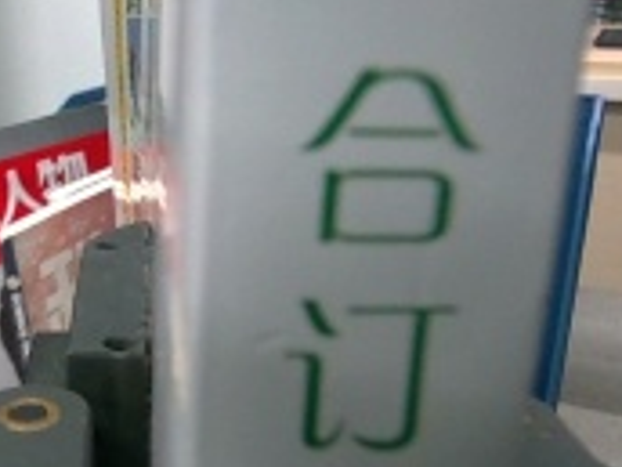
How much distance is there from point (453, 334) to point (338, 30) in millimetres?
18

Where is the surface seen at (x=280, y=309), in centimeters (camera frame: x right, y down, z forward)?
(-0.2, 0.4, 4.3)

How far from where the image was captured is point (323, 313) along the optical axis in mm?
44

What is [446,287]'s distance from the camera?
45 mm

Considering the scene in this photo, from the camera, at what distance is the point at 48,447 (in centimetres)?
6.5

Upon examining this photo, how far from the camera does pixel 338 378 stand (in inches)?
1.79

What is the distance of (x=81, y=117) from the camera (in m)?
0.40

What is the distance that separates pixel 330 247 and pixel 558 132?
13 mm

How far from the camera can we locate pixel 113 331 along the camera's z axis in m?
0.08

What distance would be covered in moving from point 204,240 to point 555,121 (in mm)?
19

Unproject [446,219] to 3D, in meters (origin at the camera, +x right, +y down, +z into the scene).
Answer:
(0.007, -0.001, 0.044)

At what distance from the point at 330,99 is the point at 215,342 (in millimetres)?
14

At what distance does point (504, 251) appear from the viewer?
4.5cm

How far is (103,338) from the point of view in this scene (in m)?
0.08

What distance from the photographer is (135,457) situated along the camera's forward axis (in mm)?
80

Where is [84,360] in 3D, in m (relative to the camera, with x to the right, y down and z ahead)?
(-0.023, 0.013, 0.078)

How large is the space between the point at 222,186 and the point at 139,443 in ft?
0.16
